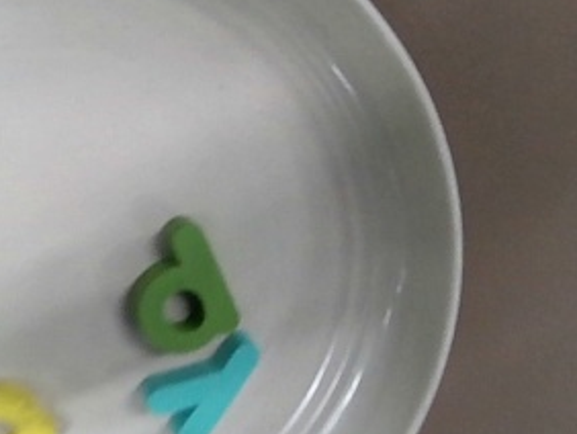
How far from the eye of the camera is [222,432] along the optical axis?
0.219m

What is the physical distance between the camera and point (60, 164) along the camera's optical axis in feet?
0.602

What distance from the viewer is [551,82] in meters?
0.227

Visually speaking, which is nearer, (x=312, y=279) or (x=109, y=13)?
(x=109, y=13)

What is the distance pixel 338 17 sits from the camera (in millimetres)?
179

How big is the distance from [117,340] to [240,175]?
0.053 m

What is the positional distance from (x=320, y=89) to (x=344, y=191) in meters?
0.028

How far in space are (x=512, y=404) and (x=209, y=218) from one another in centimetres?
12.0

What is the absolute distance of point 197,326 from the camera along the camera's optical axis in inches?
7.88

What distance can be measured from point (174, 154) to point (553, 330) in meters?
0.133

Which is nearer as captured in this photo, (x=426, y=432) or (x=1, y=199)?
(x=1, y=199)

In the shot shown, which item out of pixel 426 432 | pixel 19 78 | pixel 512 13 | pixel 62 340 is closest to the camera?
pixel 19 78

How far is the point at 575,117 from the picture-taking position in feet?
0.764

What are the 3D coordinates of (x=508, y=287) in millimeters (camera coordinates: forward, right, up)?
(242, 64, -21)

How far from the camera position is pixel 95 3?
0.173 meters

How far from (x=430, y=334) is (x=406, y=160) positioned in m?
0.047

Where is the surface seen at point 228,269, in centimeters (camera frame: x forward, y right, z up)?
(20.5, -1.6, -1.4)

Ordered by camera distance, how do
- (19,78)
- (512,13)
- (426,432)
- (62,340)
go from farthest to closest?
(426,432) → (512,13) → (62,340) → (19,78)

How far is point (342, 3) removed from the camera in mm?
176

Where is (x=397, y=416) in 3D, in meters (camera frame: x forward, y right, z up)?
(0.217, 0.029, -0.053)

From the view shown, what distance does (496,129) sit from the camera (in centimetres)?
22.6

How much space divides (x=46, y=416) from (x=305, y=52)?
11.1 centimetres
